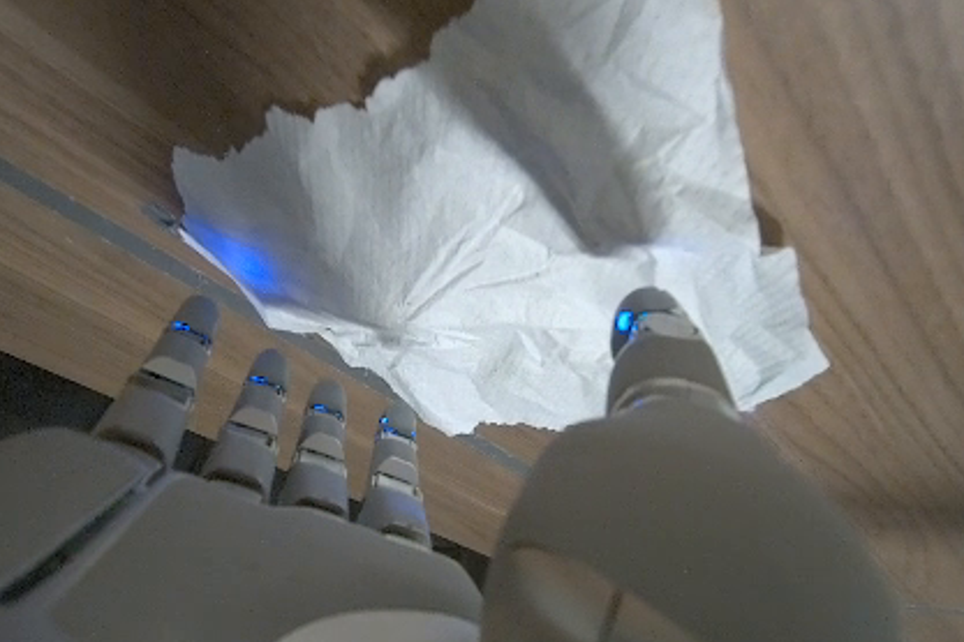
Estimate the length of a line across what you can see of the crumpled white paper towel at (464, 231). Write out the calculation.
True size ≈ 18.5 cm
Endpoints: (250, 294), (743, 151)
Apparent size = √((743 - 250)² + (294 - 151)²) = 513 px
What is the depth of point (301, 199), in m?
0.17
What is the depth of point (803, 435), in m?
0.23
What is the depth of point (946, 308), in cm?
15.1
